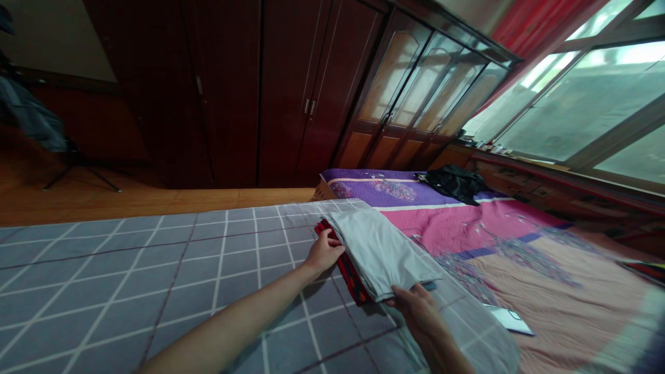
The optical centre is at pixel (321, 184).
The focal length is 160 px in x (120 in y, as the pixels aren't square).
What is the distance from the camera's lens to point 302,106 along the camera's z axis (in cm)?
126.8

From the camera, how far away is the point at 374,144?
5.600 ft

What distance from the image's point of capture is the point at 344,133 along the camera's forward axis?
1527mm

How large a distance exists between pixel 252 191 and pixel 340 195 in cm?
104.1

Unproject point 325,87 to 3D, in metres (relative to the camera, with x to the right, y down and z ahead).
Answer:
(0.028, -0.956, 1.200)

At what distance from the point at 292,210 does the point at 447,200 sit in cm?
128.3

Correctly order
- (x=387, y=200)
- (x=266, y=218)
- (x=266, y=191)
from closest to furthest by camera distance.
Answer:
(x=266, y=218) < (x=387, y=200) < (x=266, y=191)

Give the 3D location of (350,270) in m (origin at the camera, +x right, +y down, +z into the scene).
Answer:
(0.065, 0.250, 0.357)

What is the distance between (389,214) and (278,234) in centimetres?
70.4

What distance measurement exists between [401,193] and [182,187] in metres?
1.94

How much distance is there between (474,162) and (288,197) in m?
2.25

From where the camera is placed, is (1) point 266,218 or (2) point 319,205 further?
(2) point 319,205

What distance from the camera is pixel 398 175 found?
4.960ft

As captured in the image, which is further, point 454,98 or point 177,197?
point 454,98

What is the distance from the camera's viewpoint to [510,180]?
5.547ft

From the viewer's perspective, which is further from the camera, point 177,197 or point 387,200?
point 177,197

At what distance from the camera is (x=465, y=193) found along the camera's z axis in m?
1.36

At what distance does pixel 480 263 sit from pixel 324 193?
0.95 metres

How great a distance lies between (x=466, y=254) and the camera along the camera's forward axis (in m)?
0.77

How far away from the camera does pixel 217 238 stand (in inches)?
15.97

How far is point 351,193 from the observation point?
105.8 centimetres

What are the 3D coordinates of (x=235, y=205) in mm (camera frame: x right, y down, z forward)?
(-765, 249, 1440)

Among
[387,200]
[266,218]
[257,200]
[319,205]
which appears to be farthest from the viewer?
[257,200]
